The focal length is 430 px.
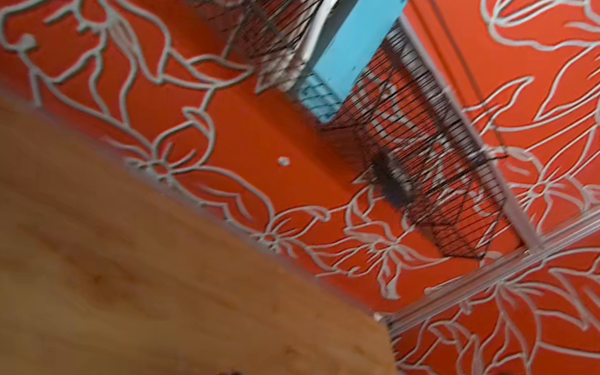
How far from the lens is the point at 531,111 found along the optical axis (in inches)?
25.42

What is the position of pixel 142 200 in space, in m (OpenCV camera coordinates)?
(-0.199, 0.013, 0.603)

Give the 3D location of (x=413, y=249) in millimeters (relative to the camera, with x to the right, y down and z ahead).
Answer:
(245, 121, 893)

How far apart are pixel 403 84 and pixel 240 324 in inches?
15.44

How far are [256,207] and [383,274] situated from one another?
1.174ft

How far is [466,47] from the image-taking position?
0.553 m

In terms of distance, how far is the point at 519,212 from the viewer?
808 millimetres

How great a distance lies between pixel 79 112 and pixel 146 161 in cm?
10.3

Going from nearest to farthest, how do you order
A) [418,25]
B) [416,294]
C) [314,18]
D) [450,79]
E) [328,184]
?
[314,18], [418,25], [450,79], [328,184], [416,294]

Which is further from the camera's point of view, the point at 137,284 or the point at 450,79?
the point at 450,79

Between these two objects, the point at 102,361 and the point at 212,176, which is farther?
the point at 212,176

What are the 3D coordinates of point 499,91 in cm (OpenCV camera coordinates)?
(30.9, -13.9, 61.2)

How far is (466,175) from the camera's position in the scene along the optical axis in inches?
28.51

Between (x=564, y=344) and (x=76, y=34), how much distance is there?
0.961 m

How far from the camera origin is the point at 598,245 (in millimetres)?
850

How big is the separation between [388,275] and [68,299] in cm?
64.2

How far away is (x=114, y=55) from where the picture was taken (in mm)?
533

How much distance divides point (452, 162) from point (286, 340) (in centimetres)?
38.5

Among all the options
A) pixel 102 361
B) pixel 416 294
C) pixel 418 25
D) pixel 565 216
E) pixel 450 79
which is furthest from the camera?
pixel 416 294

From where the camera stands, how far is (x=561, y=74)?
1.958 feet

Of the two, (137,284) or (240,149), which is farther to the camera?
(240,149)

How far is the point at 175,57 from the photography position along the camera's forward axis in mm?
540

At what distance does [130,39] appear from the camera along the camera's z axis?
52.1 centimetres
